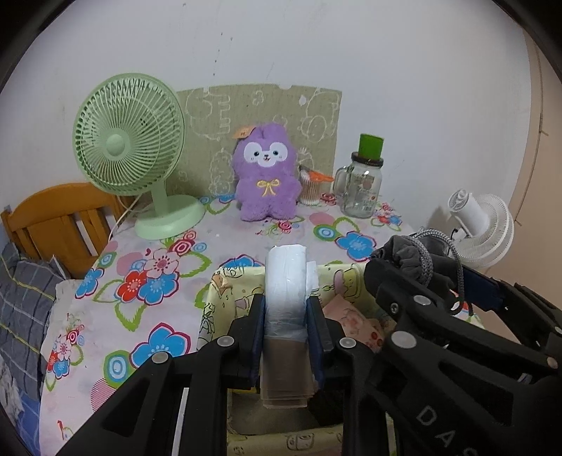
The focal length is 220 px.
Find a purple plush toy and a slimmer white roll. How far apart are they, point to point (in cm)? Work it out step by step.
Purple plush toy: pixel (264, 160), depth ≈ 40.9 cm
Slimmer white roll: pixel (285, 262), depth ≈ 12.7 cm
Gap across the image ≈ 18.3 cm
Depth gap = 40.9 - 12.7 = 28.2 cm
Distance = √(gap across the image² + depth gap²) = √(18.3² + 28.2²) = 33.6 cm
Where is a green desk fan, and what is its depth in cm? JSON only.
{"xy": [129, 125], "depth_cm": 21.6}
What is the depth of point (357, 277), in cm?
20.7
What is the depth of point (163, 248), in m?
0.359
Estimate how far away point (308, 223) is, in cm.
44.4
